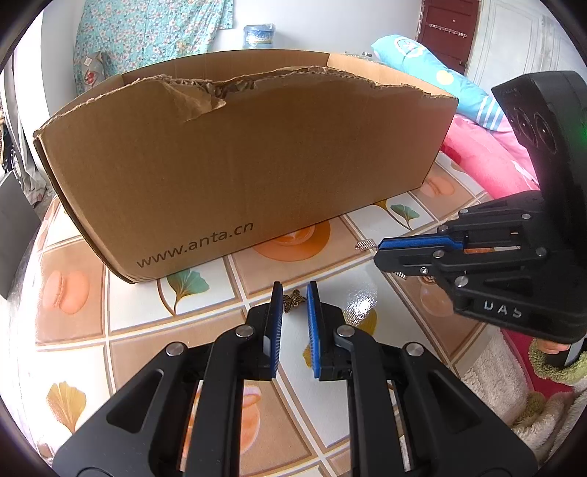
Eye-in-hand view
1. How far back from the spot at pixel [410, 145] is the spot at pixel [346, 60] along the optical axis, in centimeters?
8.4 centimeters
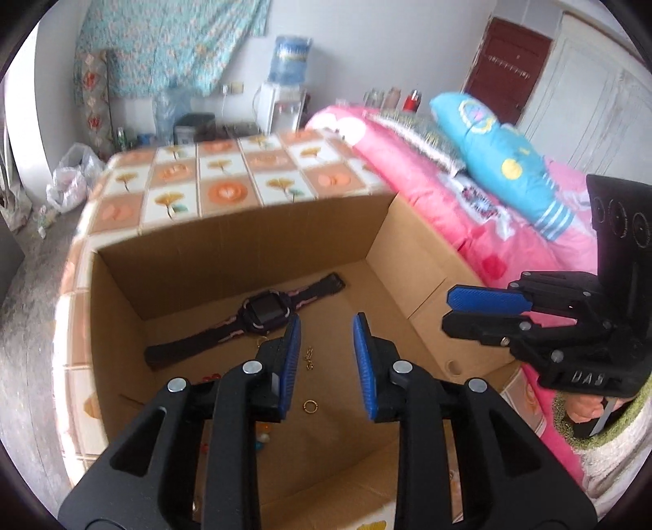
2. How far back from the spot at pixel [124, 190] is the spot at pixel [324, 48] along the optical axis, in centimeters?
106.1 centimeters
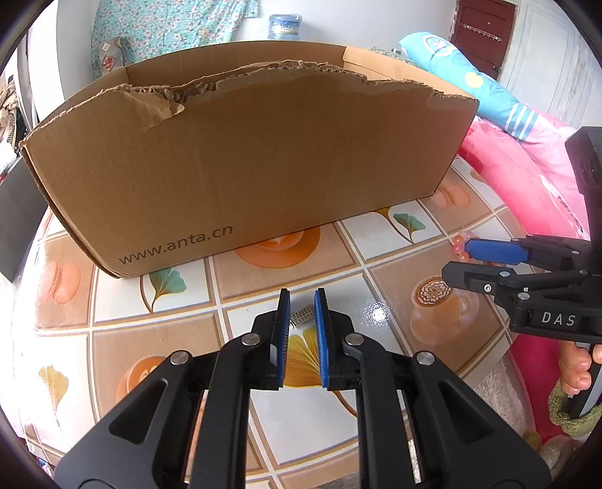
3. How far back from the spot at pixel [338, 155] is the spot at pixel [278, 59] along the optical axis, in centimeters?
11.1 centimeters
